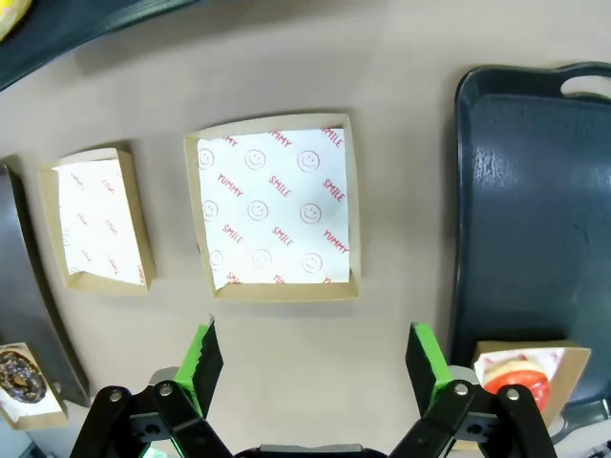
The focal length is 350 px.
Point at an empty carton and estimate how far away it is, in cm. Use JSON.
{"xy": [278, 204], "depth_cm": 28.8}
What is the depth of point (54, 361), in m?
0.432
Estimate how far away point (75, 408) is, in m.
0.473
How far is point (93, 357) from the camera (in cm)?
40.6
